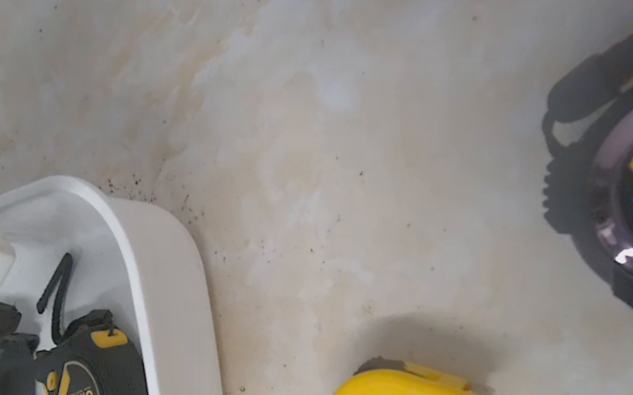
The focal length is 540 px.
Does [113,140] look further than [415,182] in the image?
Yes

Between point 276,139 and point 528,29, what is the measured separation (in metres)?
0.098

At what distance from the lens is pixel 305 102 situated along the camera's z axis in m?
0.249

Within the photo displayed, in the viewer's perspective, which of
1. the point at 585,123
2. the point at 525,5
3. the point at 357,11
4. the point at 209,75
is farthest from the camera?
the point at 209,75

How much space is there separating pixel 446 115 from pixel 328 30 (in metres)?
0.059

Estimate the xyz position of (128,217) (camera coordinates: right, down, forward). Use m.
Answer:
(-0.079, 0.007, 0.222)

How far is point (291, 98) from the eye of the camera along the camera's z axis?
0.252 meters

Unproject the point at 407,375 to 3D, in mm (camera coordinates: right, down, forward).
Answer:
(33, 63, 208)

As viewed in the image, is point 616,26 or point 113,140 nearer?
point 616,26

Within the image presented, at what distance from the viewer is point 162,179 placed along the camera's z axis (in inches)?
11.12

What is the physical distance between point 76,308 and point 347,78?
0.200 m

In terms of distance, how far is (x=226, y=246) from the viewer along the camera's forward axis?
266mm

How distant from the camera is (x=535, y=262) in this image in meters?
0.211

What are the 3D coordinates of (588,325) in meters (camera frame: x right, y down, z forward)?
(0.089, 0.042, 0.203)

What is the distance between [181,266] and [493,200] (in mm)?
128

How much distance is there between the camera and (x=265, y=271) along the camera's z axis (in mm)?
256

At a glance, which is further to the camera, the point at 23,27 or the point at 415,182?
the point at 23,27

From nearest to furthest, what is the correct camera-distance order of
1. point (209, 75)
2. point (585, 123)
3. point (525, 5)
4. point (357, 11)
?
point (585, 123)
point (525, 5)
point (357, 11)
point (209, 75)

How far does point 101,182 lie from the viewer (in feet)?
0.993

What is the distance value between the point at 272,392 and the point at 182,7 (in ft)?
0.582

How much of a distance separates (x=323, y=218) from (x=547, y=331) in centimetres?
9.3

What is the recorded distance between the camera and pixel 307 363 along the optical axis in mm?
246

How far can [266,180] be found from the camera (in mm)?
257
